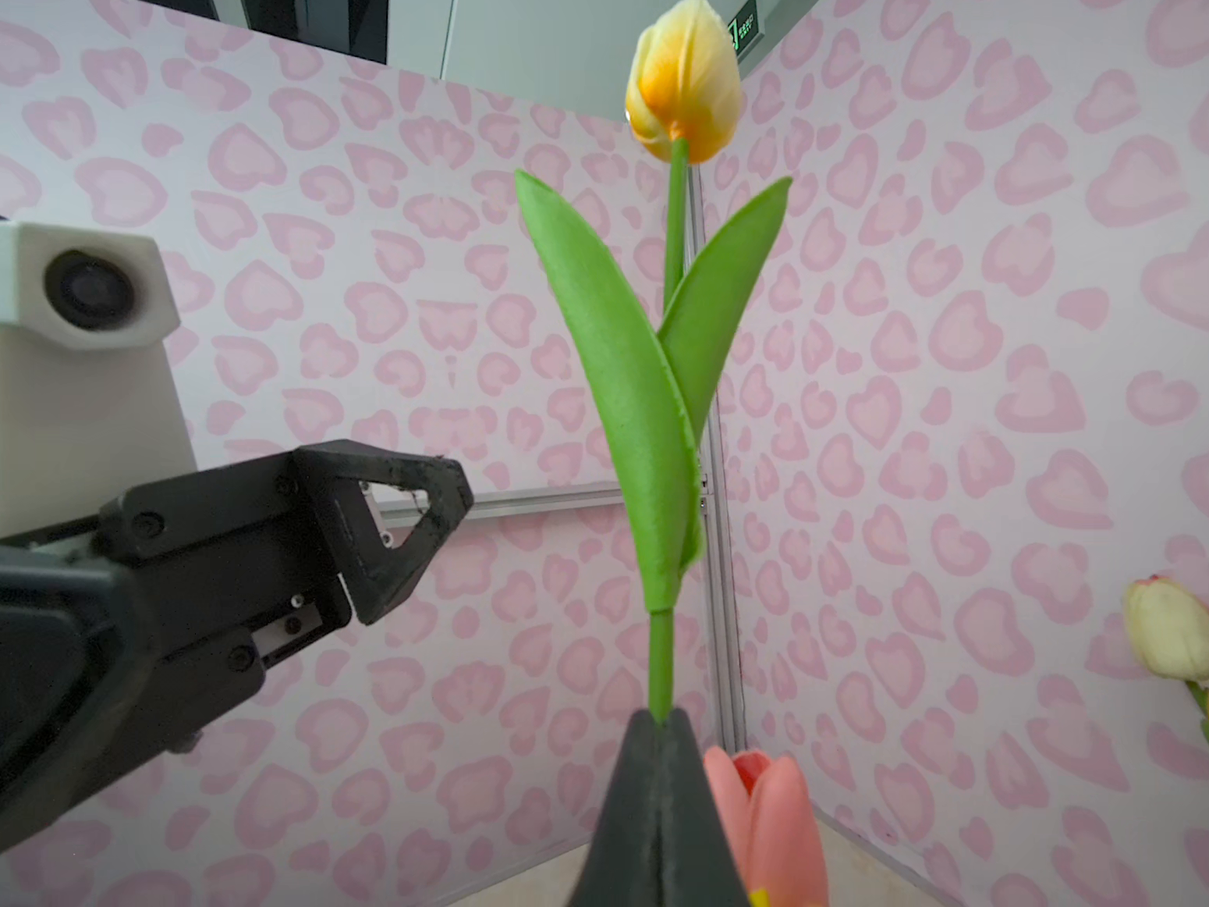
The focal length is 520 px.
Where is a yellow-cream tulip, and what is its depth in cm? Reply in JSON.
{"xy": [682, 79], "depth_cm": 13.8}
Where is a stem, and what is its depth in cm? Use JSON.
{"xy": [682, 144], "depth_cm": 14.4}
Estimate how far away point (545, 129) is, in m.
0.79
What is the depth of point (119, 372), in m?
0.16
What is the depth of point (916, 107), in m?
0.55
